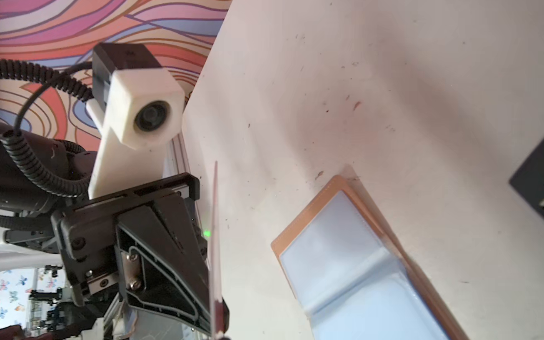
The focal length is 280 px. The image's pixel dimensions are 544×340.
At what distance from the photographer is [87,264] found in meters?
0.159

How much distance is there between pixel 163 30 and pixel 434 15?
444 millimetres

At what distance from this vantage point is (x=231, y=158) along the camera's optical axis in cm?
40.4

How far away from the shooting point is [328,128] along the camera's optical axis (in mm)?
280

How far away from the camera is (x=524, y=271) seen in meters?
0.171

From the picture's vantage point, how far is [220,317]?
5.15 inches

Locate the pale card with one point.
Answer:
(215, 222)

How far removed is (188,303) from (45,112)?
599 millimetres

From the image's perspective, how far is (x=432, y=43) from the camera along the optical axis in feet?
0.733

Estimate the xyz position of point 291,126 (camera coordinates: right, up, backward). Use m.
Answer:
(0.017, 0.043, -0.317)

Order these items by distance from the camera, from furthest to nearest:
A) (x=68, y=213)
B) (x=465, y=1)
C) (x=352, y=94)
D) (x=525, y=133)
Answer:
(x=352, y=94)
(x=465, y=1)
(x=525, y=133)
(x=68, y=213)

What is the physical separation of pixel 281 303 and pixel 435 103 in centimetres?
21.1

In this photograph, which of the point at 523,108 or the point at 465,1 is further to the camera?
the point at 465,1

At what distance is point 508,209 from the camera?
7.08 inches

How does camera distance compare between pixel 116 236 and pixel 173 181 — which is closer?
pixel 116 236

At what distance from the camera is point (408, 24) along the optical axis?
238 millimetres

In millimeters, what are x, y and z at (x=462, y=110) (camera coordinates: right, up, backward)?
(113, 33, -204)

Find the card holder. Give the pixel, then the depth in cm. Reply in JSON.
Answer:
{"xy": [382, 312], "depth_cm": 20.7}

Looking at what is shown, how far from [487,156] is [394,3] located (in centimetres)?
13.0
